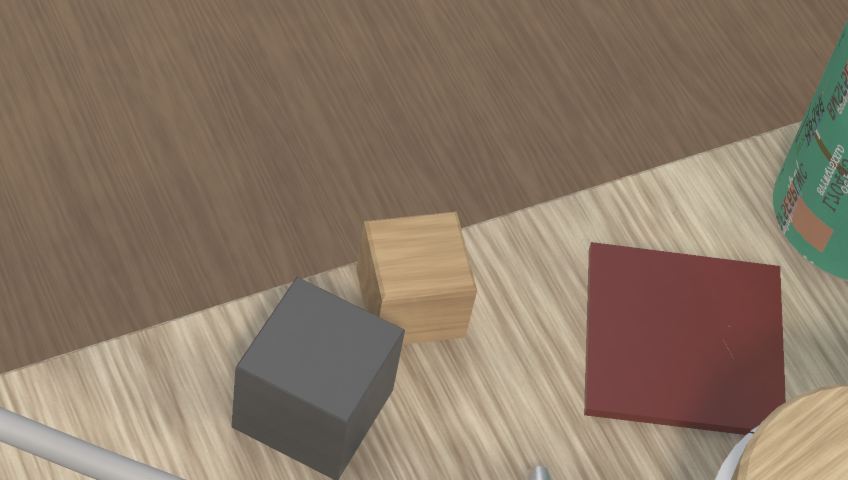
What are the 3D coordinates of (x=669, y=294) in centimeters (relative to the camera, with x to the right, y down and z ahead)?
(8.9, 2.0, 69.9)

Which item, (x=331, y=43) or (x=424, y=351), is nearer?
(x=424, y=351)

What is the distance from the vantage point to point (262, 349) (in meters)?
0.62

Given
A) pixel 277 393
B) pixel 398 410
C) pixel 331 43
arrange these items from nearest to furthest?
pixel 277 393, pixel 398 410, pixel 331 43

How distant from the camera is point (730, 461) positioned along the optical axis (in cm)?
54.8

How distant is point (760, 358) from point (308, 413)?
0.564 feet

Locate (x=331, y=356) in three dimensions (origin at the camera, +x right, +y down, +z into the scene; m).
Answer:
(-0.030, 0.038, 0.626)

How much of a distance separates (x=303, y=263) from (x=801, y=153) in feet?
3.52

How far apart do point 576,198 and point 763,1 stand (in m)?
1.32

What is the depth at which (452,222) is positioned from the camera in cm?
67.1

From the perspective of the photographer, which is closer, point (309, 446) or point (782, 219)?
point (309, 446)

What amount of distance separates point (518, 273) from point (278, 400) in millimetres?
121

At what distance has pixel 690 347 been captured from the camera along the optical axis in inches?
27.05

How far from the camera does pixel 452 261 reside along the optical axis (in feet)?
2.17

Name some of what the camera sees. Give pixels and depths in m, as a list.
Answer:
- tile [683, 339]: 0.689 m

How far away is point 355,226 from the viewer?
1769mm

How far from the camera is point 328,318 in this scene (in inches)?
24.95

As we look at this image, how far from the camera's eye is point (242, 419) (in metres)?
0.64
